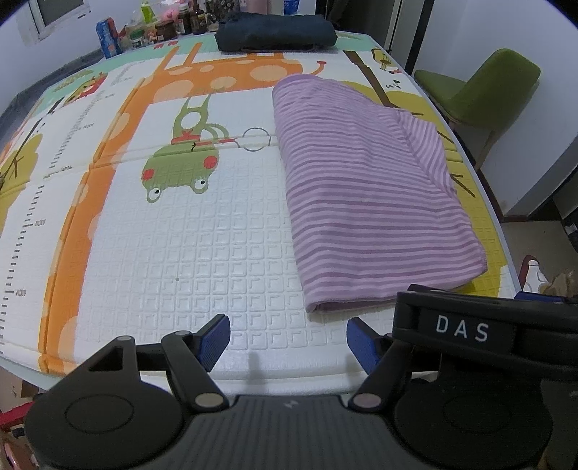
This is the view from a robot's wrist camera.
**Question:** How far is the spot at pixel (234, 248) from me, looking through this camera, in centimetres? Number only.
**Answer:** 27.4

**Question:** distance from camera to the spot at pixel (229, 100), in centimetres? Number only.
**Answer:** 39.1

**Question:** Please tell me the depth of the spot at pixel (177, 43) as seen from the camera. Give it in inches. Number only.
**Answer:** 22.3

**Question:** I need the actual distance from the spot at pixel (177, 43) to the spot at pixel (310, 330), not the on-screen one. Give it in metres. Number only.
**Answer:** 0.845

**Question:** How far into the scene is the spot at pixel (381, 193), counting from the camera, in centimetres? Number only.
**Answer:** 26.2

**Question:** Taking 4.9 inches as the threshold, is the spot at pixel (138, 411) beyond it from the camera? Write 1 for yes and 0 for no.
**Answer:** 0

